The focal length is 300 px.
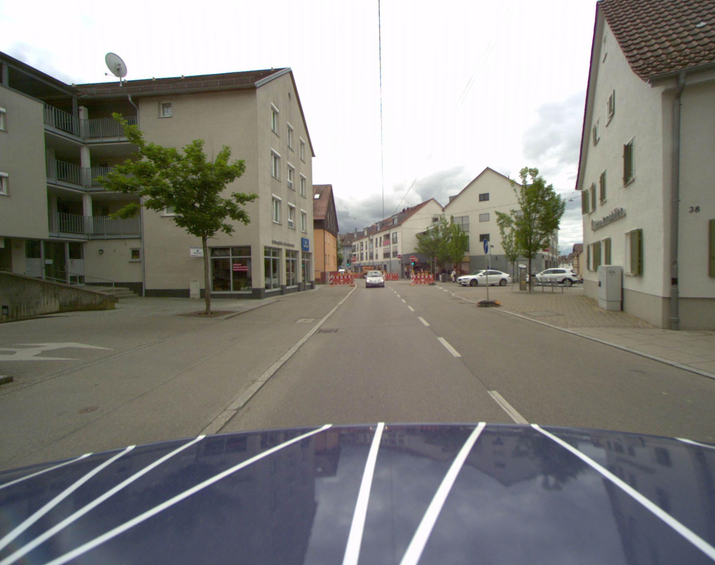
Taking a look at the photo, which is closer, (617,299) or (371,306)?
(617,299)

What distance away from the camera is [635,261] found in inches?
284

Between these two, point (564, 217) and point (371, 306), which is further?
point (564, 217)

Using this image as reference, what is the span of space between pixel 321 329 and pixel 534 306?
9.67 m

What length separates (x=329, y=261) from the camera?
131 feet

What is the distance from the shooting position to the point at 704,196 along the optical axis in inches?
215

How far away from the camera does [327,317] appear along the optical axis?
36.6ft

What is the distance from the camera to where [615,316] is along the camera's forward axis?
849cm

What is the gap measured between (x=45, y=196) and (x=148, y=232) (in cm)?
402

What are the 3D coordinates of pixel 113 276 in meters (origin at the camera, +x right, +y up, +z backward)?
(-13.65, 0.38, -18.19)

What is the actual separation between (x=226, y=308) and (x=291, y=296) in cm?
579

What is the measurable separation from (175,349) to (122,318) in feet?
20.1

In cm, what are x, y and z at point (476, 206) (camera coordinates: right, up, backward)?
(1670, 1046, -3982)

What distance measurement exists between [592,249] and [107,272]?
25.3 metres

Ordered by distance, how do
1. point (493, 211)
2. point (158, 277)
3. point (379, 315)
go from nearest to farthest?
point (379, 315), point (158, 277), point (493, 211)

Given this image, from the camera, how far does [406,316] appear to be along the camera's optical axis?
1178cm

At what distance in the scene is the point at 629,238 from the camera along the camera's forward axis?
26.2ft

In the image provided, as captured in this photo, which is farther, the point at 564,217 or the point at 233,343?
the point at 564,217

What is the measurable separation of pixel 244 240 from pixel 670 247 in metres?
16.5

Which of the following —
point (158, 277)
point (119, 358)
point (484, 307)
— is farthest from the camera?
point (158, 277)

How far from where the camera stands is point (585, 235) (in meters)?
13.8

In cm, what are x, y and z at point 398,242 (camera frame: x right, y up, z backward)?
(853, 805, -5902)

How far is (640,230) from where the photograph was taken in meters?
7.18
